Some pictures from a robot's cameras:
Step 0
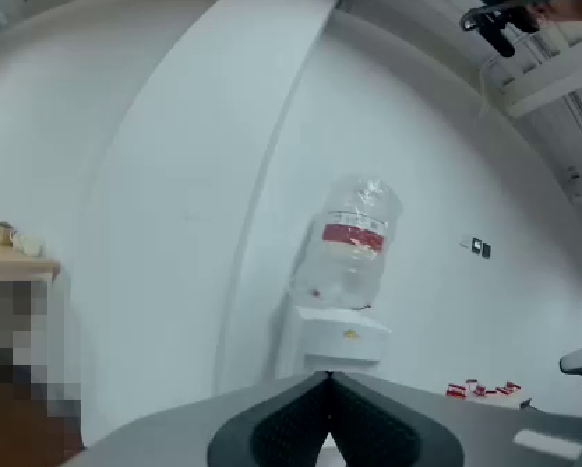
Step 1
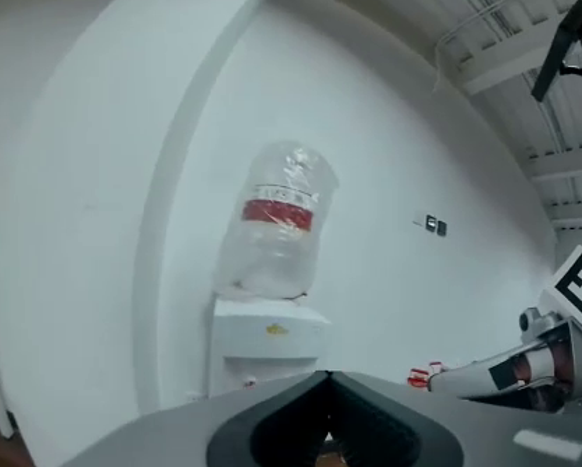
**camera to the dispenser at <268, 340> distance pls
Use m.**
0.453 m

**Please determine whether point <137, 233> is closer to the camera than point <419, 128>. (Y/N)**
Y

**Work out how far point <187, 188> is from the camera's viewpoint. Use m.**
0.761 m

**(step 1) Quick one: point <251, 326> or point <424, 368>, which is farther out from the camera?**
Point <424, 368>

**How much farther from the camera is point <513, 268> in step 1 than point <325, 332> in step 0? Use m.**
0.903 m

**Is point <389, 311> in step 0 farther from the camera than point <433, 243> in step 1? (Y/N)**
N

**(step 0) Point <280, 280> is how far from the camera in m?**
0.850 m

